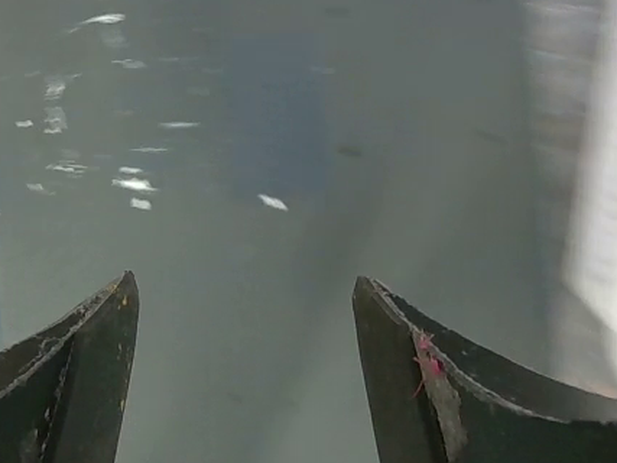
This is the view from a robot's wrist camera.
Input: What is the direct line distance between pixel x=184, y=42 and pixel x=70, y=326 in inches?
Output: Around 7.6 inches
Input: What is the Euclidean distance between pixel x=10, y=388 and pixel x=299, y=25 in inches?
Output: Around 9.2 inches
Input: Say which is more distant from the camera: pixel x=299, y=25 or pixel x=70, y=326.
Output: Pixel x=299, y=25
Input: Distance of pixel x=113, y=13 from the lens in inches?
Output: Around 10.2 inches
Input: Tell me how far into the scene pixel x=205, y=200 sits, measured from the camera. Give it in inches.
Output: Around 10.8 inches
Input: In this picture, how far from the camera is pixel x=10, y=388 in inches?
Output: Around 3.0 inches
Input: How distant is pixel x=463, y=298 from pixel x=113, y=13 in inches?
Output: Around 8.7 inches
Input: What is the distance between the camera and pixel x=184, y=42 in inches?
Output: Around 10.5 inches
